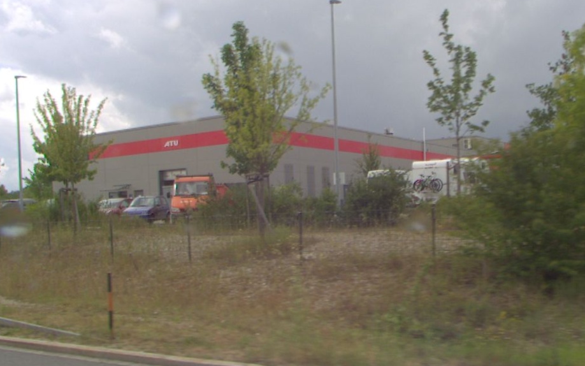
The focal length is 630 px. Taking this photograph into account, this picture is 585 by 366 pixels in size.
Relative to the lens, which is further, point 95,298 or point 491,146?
point 95,298

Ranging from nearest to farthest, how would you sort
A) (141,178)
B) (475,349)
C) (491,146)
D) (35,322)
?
(475,349)
(35,322)
(491,146)
(141,178)

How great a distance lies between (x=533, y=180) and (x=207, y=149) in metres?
39.2

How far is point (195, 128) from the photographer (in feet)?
160

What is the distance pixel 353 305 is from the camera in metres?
10.4

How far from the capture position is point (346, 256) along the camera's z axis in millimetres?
12932

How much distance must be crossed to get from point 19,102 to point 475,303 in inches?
1201

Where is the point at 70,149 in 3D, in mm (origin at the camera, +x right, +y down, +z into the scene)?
(-7169, -1009, 21053)

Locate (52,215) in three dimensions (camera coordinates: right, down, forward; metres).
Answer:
(-11.12, 1.49, 30.05)

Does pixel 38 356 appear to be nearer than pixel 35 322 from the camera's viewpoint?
Yes

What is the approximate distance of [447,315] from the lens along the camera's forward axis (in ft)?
31.4

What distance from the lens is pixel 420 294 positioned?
9.29 meters

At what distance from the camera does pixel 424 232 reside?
15895 millimetres

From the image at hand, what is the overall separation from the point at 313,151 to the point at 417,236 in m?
36.2

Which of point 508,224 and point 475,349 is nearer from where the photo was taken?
point 475,349

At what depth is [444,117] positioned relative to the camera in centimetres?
1658

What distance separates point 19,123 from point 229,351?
99.1ft

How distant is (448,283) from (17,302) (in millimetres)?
8954

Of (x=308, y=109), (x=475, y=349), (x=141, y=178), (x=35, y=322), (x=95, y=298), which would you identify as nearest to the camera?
(x=475, y=349)

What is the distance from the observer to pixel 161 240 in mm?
19457

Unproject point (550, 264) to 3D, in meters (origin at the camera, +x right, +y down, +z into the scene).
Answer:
(4.15, 1.25, 9.70)

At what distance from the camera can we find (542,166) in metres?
10.8

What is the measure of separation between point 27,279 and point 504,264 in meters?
11.3
